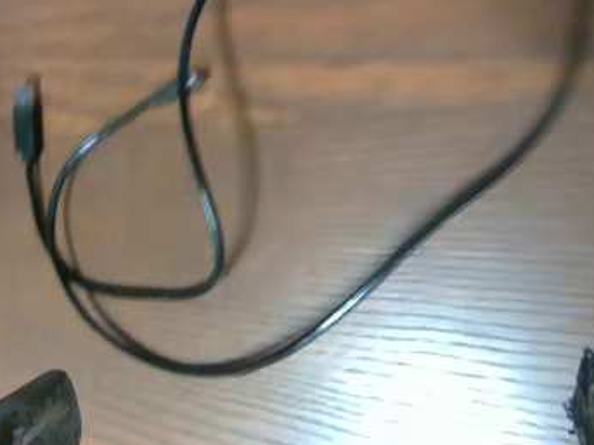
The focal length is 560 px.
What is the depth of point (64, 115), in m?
0.306
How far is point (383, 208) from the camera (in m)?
0.228
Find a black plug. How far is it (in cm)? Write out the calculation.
Position in the image: (28, 96)
Endpoints: (27, 78), (27, 161)
Size in the image = 161 − 78 = 83 px
True size ≈ 4.7 cm
Depth = focal length × true size ÷ size in the image = 560 × 4.7 ÷ 83 = 31.7 cm
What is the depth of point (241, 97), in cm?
25.3
